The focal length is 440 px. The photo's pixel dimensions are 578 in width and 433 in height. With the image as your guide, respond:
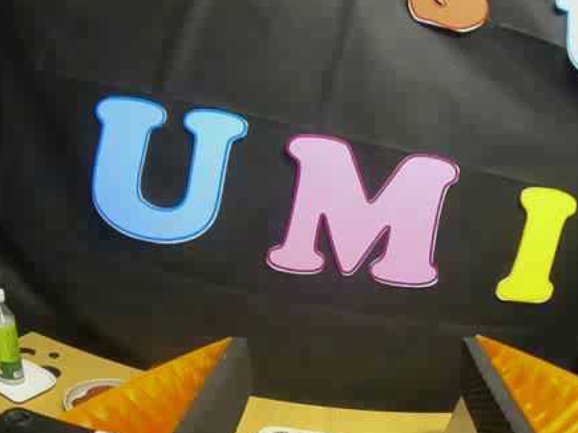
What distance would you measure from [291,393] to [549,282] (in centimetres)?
64.6

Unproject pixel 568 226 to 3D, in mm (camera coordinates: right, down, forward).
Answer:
(608, 40, 819)

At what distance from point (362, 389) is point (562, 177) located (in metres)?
0.70

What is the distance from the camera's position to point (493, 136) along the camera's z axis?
0.79m

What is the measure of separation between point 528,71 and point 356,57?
0.37 m

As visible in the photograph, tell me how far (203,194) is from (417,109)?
457mm

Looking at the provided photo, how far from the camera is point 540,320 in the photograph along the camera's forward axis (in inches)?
33.83

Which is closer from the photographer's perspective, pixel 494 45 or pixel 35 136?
pixel 494 45

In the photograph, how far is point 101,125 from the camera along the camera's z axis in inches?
32.85

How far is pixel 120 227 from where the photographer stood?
0.87 meters

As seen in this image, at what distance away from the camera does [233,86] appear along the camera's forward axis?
801mm

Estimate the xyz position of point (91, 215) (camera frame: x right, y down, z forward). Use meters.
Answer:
(-0.427, 0.008, 0.870)

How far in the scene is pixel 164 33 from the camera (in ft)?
2.60

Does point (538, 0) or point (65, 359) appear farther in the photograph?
point (65, 359)

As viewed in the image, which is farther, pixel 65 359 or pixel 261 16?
pixel 65 359

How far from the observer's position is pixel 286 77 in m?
0.79

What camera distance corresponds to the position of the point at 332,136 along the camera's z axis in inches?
31.82

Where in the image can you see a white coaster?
(19, 381)
